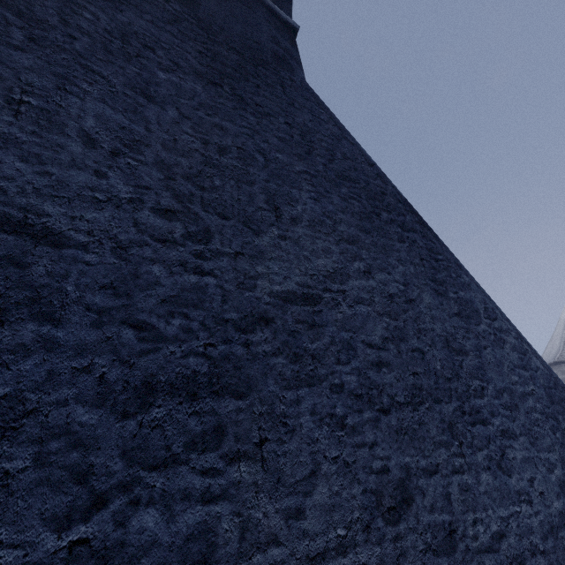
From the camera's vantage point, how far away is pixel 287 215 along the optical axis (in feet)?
8.75

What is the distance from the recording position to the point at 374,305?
2.71 meters

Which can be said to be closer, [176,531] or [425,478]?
[176,531]

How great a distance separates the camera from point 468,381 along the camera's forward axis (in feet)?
9.44

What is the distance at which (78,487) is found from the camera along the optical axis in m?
1.34

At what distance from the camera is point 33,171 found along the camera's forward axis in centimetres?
171

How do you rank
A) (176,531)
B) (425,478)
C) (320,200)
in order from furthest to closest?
1. (320,200)
2. (425,478)
3. (176,531)

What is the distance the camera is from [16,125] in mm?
1756

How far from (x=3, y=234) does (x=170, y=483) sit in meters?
1.62

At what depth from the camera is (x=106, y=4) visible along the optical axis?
2.51 m

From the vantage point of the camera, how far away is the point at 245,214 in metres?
2.46

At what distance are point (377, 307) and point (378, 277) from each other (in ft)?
1.13

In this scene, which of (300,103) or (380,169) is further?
(380,169)

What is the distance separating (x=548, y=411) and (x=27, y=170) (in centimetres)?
535

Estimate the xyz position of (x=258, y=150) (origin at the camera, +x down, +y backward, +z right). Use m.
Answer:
(-1.32, -2.83, -0.24)

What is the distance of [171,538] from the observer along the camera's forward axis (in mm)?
1440

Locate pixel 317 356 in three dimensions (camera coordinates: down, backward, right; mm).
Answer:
(579, -2221, 274)

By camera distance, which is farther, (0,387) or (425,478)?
(425,478)

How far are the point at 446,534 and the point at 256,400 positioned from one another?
1799 mm

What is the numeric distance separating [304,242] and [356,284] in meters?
0.65

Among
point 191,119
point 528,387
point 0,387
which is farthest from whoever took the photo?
point 528,387

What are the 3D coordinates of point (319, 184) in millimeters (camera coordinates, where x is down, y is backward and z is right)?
(-1053, -3051, 396)

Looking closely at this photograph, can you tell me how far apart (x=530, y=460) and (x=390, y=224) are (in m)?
2.79
